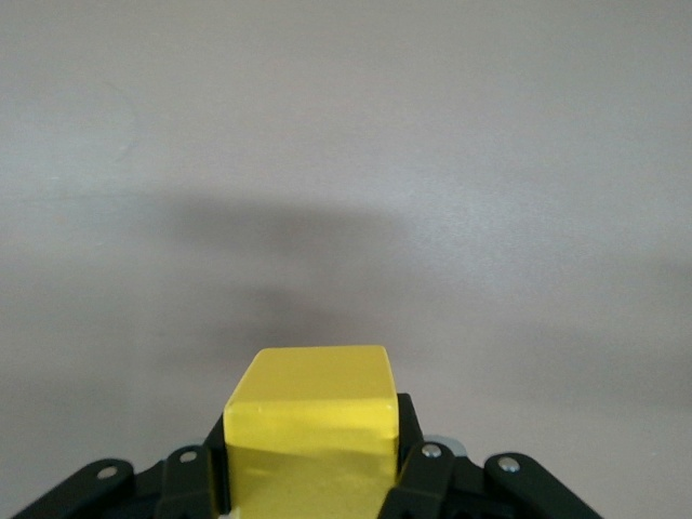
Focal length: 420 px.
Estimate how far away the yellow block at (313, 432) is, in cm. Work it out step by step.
Physical size ≈ 4.8 cm
Edges: (225, 432), (397, 432)
Apparent size = 397 − 225 = 172 px
Distance = focal length × physical size ÷ apparent size = 420 × 4.8 ÷ 172 = 11.7 cm
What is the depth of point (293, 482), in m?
0.12
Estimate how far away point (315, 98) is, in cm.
29.3
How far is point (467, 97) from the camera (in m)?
0.29
